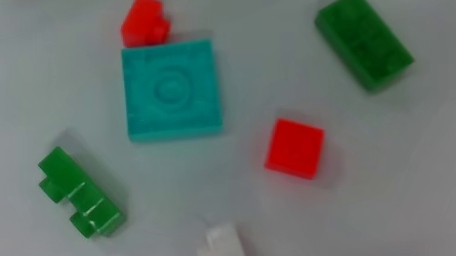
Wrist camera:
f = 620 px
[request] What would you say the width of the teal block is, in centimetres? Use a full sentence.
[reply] The teal block is roughly 3.2 cm across.
